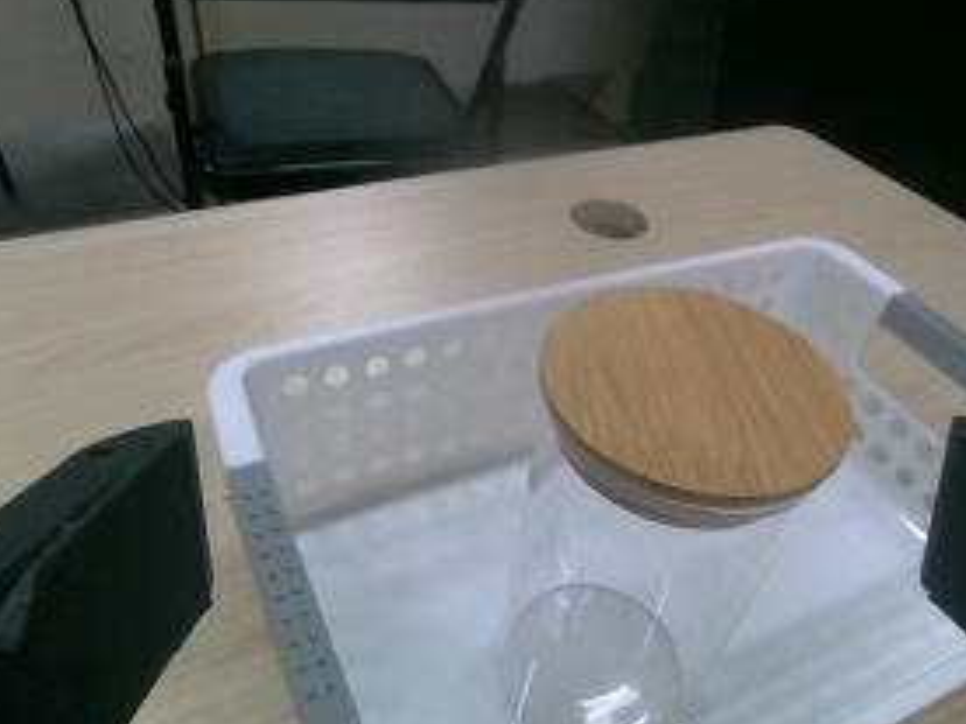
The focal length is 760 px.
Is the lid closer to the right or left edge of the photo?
right
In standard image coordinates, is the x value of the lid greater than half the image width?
yes
